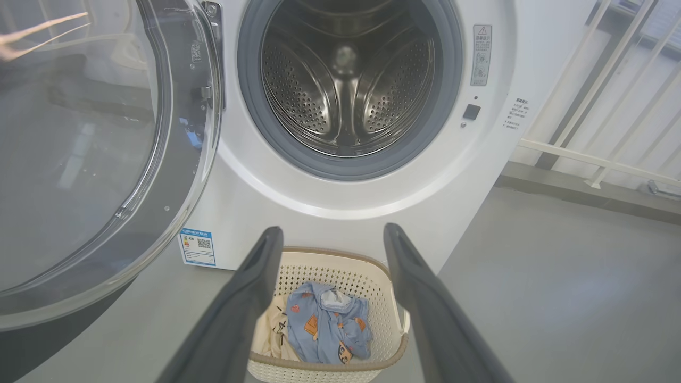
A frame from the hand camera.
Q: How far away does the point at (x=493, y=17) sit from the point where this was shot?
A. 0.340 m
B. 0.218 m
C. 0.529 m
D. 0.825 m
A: A
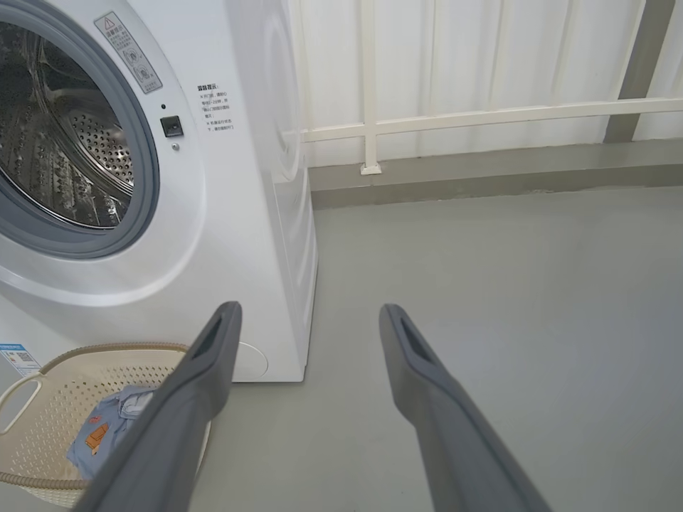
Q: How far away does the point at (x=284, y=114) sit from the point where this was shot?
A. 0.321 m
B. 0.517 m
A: B
